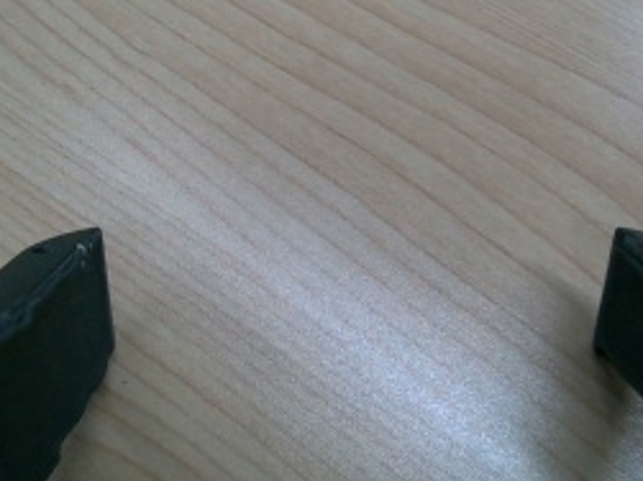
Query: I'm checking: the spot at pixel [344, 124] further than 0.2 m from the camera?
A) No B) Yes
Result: A)
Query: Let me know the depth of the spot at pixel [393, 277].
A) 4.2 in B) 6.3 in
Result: A)
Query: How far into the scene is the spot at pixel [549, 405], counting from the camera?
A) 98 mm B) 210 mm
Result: A)
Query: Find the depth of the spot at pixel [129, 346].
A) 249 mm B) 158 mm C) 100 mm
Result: C)
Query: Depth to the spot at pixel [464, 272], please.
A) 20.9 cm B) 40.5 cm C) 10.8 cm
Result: C)
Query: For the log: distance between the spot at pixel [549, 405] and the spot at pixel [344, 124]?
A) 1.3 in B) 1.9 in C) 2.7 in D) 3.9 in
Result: C)
